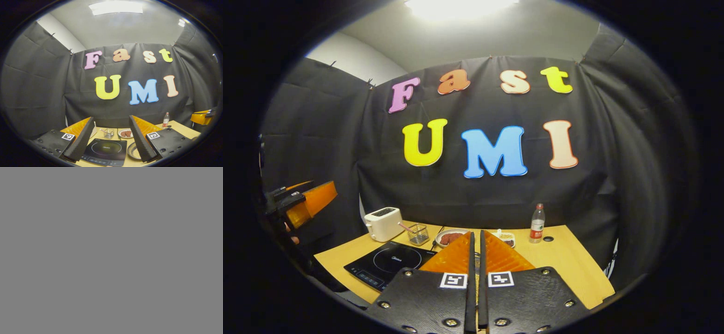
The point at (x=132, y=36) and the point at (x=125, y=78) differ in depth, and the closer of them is the point at (x=125, y=78).
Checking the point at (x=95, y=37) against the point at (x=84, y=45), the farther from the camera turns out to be the point at (x=84, y=45).
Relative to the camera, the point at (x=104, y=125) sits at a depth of 83 cm.
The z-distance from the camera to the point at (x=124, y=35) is 203 cm.
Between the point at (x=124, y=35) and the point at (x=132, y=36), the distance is 27 cm.
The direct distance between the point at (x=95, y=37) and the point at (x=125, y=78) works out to 243 cm.
